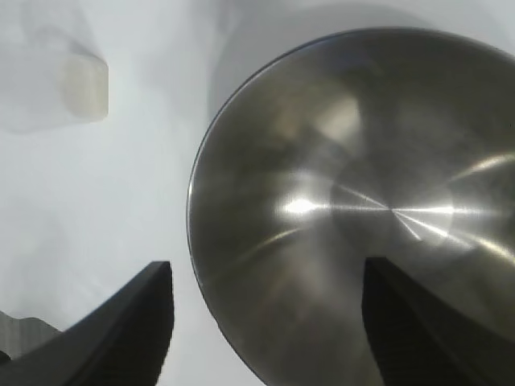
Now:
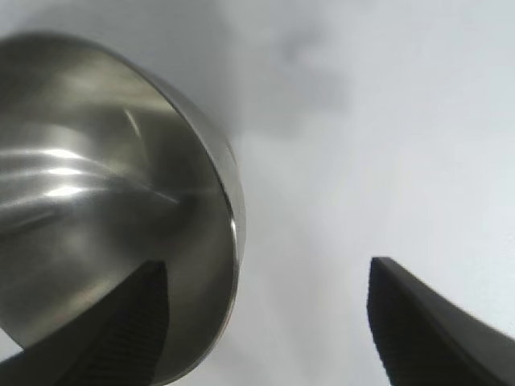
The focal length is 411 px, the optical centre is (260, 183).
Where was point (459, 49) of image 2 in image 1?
out of view
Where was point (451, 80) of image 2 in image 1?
out of view
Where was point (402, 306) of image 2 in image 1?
on the gripper
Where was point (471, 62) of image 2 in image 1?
out of view
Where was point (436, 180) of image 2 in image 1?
out of view
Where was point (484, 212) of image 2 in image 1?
out of view
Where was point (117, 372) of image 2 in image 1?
on the gripper
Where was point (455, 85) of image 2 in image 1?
out of view
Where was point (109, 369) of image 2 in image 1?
on the gripper
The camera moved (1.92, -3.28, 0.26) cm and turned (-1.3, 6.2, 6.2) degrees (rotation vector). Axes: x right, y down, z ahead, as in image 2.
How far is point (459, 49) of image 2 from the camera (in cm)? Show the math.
In image 1: out of view, so can't triangulate
Depth by eye ≈ 24.0 cm
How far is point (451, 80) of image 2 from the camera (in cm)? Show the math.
In image 1: out of view, so can't triangulate
Depth by eye ≈ 24.5 cm
